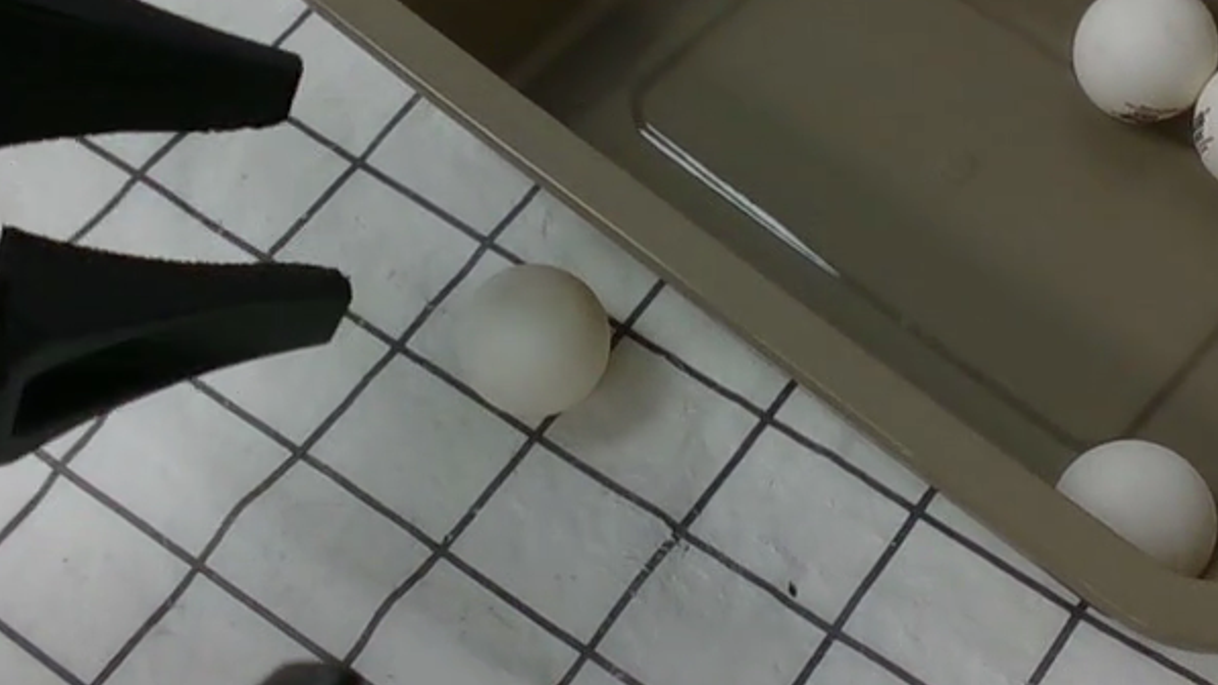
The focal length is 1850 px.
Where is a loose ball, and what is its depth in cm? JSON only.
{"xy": [531, 343], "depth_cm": 47.4}
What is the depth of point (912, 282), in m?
0.51
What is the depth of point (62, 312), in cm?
33.9
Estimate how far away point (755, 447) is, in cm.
48.7
